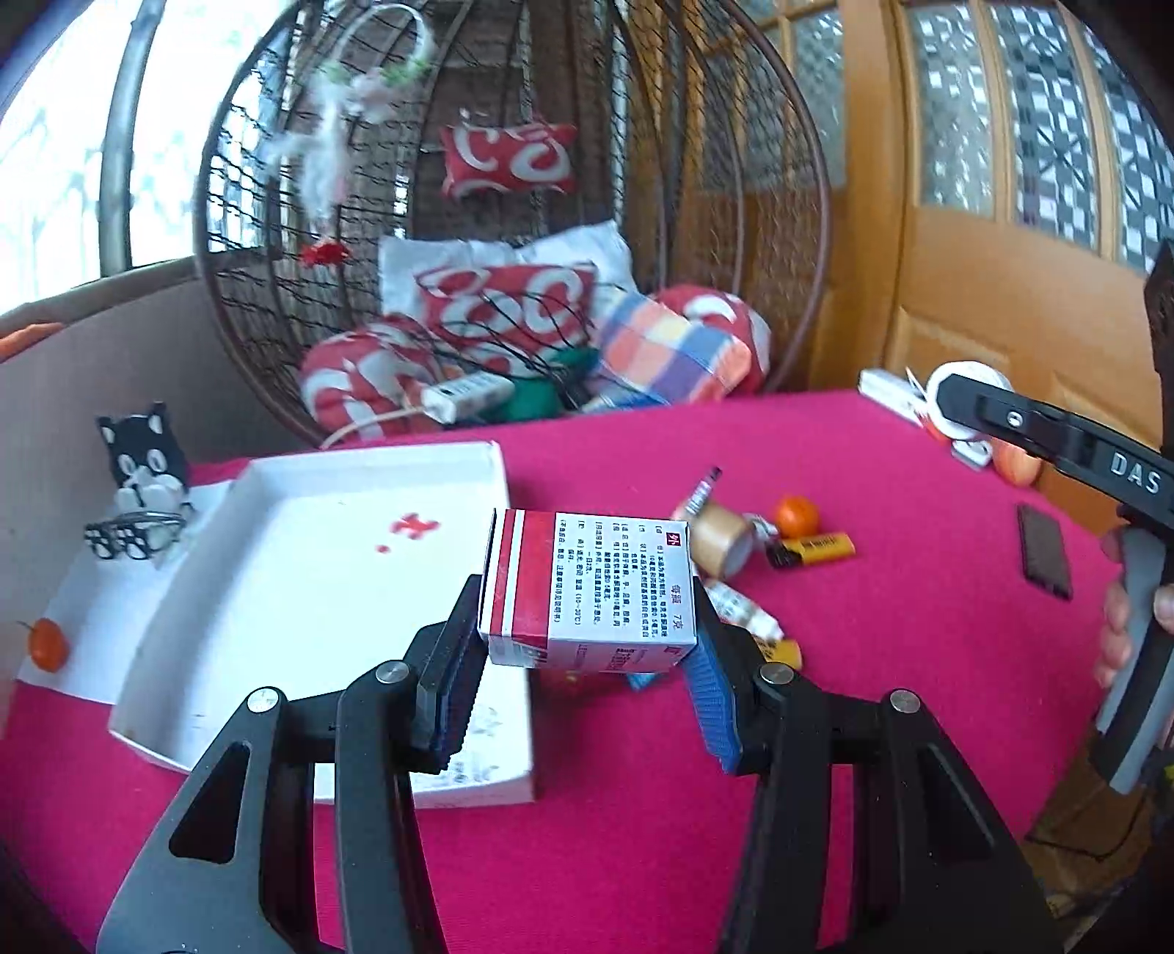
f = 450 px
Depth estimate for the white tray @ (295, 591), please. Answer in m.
approximately 0.28 meters
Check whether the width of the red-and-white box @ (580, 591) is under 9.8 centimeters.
yep
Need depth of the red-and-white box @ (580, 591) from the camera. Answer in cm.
approximately 10 centimeters
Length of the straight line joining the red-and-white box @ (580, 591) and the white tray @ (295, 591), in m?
approximately 0.28 meters
